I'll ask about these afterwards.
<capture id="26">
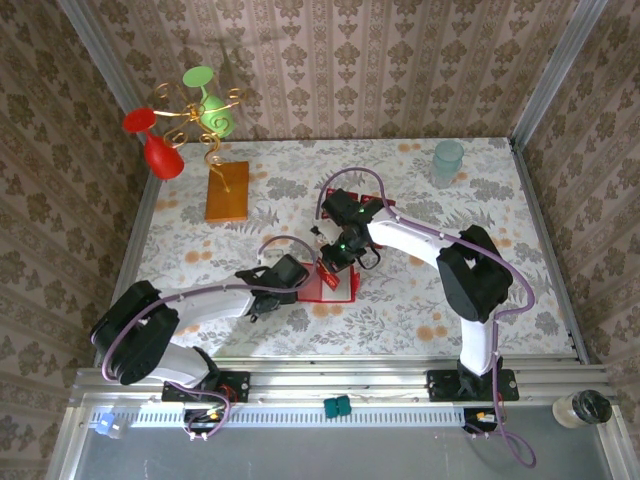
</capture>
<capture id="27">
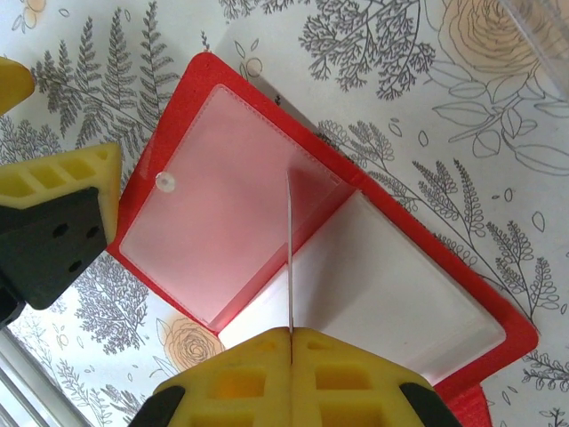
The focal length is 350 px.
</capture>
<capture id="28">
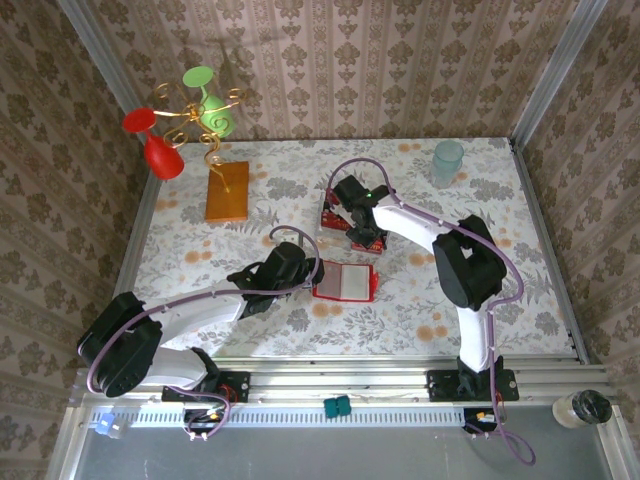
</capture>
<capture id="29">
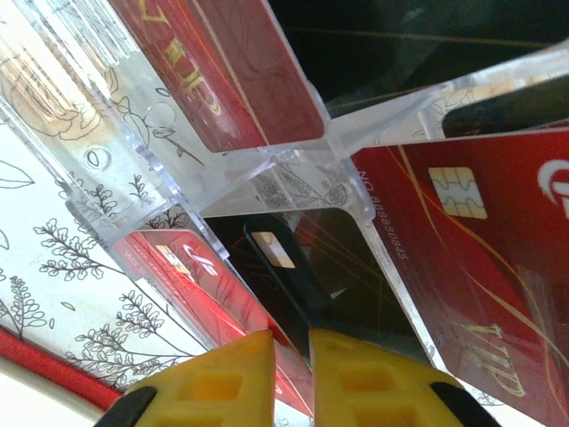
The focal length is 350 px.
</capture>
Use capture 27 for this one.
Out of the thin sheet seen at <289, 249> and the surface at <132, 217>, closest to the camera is the thin sheet seen at <289, 249>.
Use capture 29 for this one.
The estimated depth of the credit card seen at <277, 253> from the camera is 78 millimeters.
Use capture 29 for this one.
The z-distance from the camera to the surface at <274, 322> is 86 millimeters.
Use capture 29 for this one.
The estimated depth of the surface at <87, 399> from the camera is 123 millimeters.
